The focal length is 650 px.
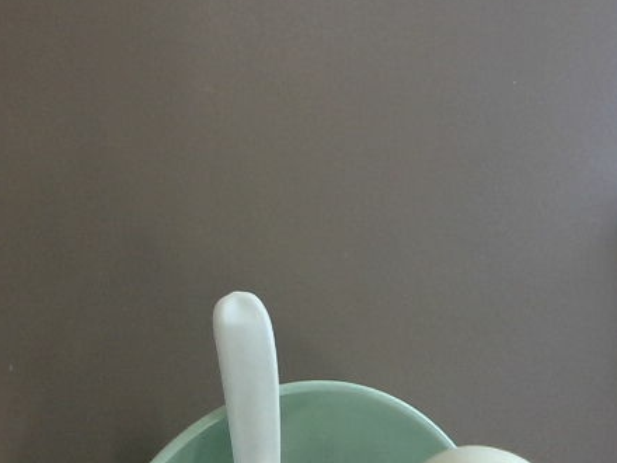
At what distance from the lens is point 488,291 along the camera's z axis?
29.9 centimetres

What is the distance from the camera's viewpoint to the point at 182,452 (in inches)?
7.96

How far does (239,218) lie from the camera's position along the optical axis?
10.62 inches

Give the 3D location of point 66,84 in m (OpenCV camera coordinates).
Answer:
(-0.094, -0.057, 0.258)

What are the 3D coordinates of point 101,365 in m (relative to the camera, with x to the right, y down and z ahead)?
(-0.076, 0.049, 0.246)

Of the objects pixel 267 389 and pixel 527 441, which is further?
pixel 527 441

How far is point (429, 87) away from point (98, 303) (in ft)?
0.576

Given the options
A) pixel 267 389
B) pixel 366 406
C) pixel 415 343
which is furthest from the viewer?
pixel 415 343

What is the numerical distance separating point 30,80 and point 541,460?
0.270 meters

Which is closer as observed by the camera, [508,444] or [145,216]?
[145,216]

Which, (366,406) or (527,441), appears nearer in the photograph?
(366,406)

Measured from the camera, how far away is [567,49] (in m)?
0.335

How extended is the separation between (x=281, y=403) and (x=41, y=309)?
0.097m

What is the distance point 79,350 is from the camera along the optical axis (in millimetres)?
245

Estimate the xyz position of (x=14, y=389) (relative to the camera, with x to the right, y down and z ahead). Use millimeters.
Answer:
(-103, 56, 237)

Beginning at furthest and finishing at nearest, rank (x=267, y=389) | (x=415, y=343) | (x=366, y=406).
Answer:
(x=415, y=343), (x=366, y=406), (x=267, y=389)

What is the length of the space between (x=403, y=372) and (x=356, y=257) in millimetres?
53

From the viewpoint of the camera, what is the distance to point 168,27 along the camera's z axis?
274 millimetres

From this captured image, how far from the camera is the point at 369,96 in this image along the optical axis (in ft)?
0.971

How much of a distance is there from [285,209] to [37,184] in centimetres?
9.6

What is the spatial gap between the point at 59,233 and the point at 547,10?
262mm

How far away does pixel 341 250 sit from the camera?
0.921 feet

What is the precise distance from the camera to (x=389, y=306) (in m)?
0.283
